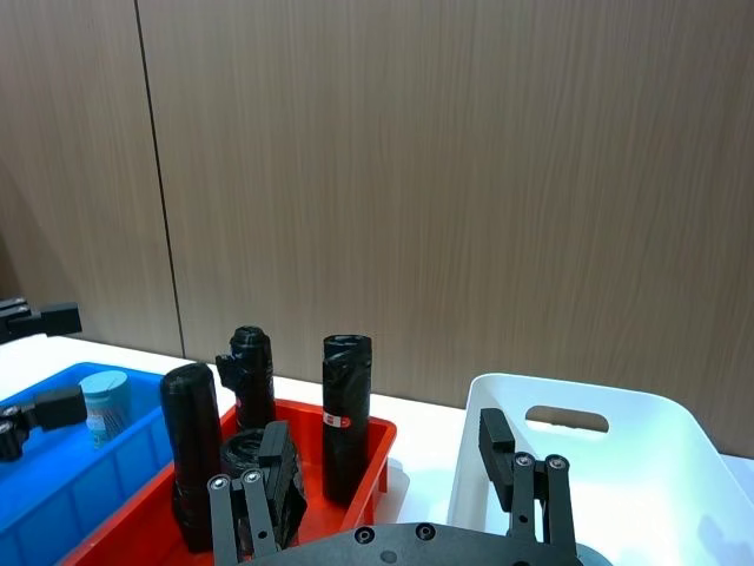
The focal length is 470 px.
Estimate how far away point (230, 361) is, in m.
0.443
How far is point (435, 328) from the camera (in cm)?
59.5
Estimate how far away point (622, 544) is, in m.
0.406
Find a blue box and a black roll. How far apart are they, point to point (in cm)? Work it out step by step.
Blue box: pixel (66, 484), depth ~ 38.3 cm
Black roll: pixel (346, 364), depth ~ 41.4 cm
Difference across the image ~ 25.0 cm
Depth difference = 41.4 - 38.3 = 3.1 cm
Straight-line distance = sqrt(difference across the image**2 + depth difference**2) = sqrt(25.0**2 + 3.1**2) = 25.2 cm
